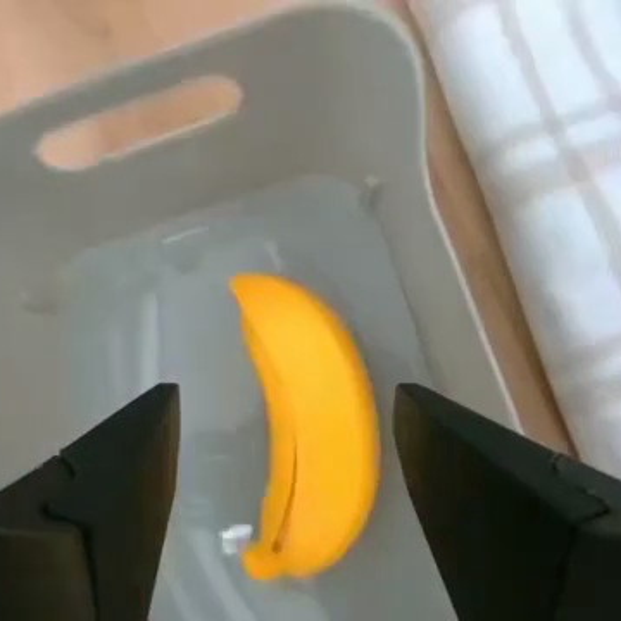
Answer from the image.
Are the gripper fingertips closer than 0.03m to the curved yellow banana?
No.

